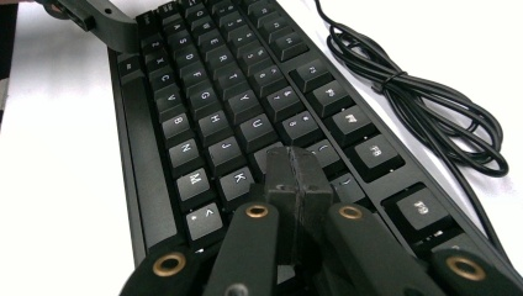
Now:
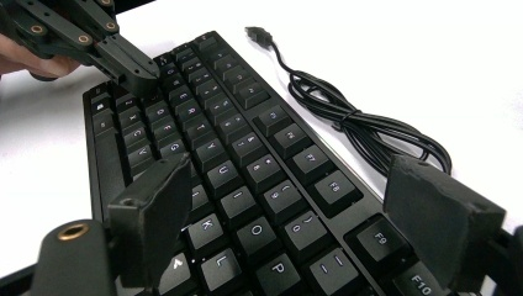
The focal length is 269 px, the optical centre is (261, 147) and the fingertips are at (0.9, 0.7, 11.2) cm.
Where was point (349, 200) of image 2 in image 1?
[390, 166]
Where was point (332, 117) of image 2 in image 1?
[374, 78]
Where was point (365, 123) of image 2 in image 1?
[410, 87]
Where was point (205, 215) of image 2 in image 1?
[237, 167]
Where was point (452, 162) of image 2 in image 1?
[502, 135]
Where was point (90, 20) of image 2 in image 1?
out of view
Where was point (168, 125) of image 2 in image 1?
[198, 71]
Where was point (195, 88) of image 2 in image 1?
[227, 33]
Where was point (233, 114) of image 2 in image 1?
[268, 65]
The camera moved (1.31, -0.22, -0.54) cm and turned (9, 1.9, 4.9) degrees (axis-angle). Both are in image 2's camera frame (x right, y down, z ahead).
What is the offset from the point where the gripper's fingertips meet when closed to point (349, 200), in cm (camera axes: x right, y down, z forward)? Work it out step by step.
Same point in image 1: (390, 166)
Lens distortion: small
Corrected for the turn = (390, 166) rotated by (-9, -1.9, -4.9) degrees = (385, 198)
Disparity in x = 385 − 349 = 36 px
Pixels from centre = 385 − 261 = 124 px
Depth = (focal length × move right − pixels from centre × move ahead) ÷ disparity = (269 × 1.31 − 124 × (-0.54)) ÷ 36 = (352.39 − (-66.96)) ÷ 36 = 419.35 ÷ 36 = 11.6 cm
Right of the camera = (x − centre x) × depth ÷ focal length = (349 − 261) × 11.6 ÷ 269 = 3.8 cm
Down from the camera = (y − centre y) × depth ÷ focal length = (200 − 147) × 11.6 ÷ 269 = 2.3 cm
Offset = (right, down, depth) − fingertips = (3.8, 2.3, 11.6) − (0.9, 0.7, 11.2) = (2.9, 1.6, 0.4) cm
Between the fingers? maybe
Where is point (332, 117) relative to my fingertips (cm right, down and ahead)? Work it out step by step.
Same point in image 1: (374, 78)
Lens distortion: small
Corrected for the turn = (374, 78) rotated by (-9, -1.9, -4.9) degrees = (356, 114)
Disparity in x = 356 − 332 = 24 px
Pixels from centre = 356 − 261 = 95 px
Depth = (focal length × move right − pixels from centre × move ahead) ÷ disparity = (269 × 1.31 − 95 × (-0.54)) ÷ 24 = (352.39 − (-51.3)) ÷ 24 = 403.69 ÷ 24 = 16.8 cm
Right of the camera = (x − centre x) × depth ÷ focal length = (332 − 261) × 16.8 ÷ 269 = 4.4 cm
Down from the camera = (y − centre y) × depth ÷ focal length = (117 − 147) × 16.8 ÷ 269 = -1.9 cm
Offset = (right, down, depth) − fingertips = (4.4, -1.9, 16.8) − (0.9, 0.7, 11.2) = (3.5, -2.6, 5.6) cm
Between the fingers? no
